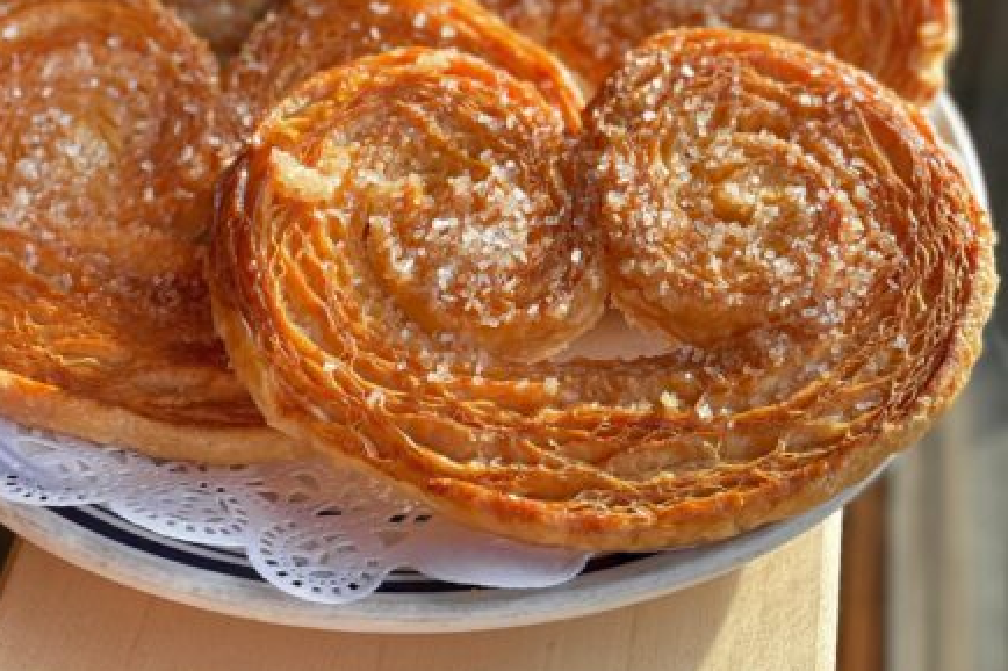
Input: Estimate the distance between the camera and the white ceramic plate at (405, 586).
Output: 53.4 cm
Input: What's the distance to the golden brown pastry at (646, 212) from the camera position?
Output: 56.3 cm
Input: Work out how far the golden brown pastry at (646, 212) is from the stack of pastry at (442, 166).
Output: 4.3 cm
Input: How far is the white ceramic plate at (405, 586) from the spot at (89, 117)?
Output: 13.2 cm
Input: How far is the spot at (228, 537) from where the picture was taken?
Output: 53.7 cm
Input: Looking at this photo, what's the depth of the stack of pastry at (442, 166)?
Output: 57.5 cm
